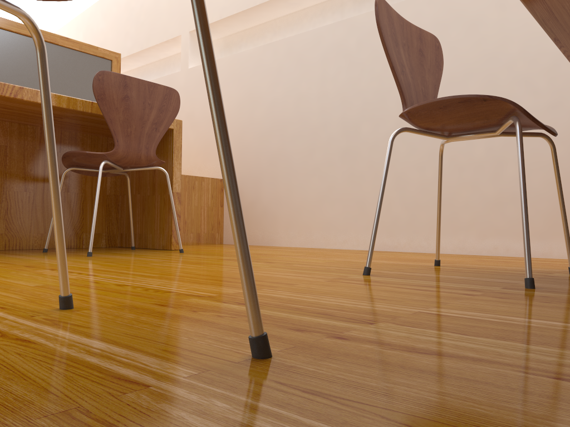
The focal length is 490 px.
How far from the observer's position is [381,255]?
203 cm

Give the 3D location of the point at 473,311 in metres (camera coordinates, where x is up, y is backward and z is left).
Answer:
(-0.13, -0.67, -0.26)

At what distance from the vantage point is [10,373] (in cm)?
37

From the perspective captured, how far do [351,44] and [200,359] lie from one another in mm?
2403

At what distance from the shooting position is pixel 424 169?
2.28 meters

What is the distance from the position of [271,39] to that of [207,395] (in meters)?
3.16

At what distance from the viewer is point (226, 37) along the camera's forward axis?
3.51m

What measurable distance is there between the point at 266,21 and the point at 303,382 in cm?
321

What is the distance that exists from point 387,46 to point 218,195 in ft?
6.73

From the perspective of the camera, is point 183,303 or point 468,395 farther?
point 183,303

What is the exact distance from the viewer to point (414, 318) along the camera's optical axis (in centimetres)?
62

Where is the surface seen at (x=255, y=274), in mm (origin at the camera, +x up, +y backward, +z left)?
(-144, -1169, 69)

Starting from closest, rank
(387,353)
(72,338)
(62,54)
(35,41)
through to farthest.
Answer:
(387,353) < (72,338) < (35,41) < (62,54)

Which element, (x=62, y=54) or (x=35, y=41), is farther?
(x=62, y=54)

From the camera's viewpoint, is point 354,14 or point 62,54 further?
point 354,14

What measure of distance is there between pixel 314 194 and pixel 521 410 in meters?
2.39

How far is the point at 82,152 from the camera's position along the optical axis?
186cm

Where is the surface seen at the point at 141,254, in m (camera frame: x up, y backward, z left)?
(-0.16, -1.93, 0.56)

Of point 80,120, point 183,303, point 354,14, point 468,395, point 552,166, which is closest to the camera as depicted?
point 468,395

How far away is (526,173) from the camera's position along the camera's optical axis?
200cm

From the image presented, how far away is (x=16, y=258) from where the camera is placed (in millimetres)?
1613

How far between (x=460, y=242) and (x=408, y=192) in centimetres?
34

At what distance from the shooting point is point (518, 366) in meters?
0.41
